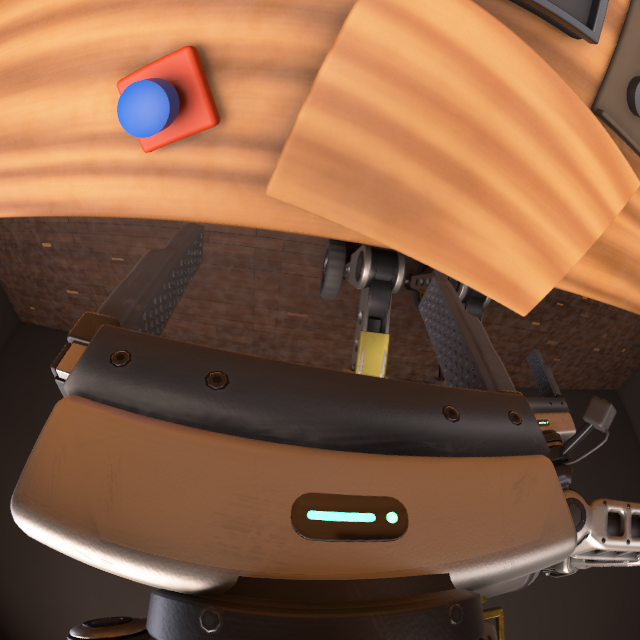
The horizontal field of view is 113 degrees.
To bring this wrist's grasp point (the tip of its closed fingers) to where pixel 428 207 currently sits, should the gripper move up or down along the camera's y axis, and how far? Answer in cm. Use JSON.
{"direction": "up", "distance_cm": 4.8}

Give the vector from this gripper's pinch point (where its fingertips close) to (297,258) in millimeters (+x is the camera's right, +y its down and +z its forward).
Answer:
(-83, -204, 1039)

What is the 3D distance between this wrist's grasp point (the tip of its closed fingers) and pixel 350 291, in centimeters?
115.5

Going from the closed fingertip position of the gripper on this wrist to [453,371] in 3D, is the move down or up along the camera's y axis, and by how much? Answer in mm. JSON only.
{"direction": "down", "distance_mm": 45}

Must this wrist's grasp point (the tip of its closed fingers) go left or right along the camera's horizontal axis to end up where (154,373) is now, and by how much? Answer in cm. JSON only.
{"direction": "left", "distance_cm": 3.1}

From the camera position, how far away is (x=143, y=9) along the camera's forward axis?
0.117 metres

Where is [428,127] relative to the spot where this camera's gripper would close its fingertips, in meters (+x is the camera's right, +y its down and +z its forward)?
(0.063, -0.086, 0.007)

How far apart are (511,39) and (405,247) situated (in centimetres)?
15.9

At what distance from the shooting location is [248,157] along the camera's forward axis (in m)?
0.202

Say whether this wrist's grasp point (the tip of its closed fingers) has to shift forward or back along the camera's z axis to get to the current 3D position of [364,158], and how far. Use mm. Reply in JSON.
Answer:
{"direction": "forward", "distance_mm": 23}

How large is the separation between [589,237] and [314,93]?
0.773ft

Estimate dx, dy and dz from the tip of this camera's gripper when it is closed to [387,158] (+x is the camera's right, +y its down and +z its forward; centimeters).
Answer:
(4.0, -7.1, 2.3)

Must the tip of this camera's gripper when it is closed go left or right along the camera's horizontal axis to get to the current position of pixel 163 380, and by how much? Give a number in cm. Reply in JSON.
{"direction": "left", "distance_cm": 2.9}

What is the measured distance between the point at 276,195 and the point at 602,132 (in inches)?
9.23

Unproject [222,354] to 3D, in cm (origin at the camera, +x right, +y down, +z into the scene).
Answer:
(-2.0, 0.7, 6.4)

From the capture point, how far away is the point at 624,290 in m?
0.265

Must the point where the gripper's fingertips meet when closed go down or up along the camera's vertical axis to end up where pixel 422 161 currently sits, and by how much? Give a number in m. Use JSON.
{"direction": "up", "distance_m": 0.070}

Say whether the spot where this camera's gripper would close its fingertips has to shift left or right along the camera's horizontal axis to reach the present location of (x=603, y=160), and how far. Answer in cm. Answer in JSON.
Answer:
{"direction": "right", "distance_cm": 20.4}

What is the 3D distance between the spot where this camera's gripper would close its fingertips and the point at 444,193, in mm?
104

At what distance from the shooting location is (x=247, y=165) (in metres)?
0.206
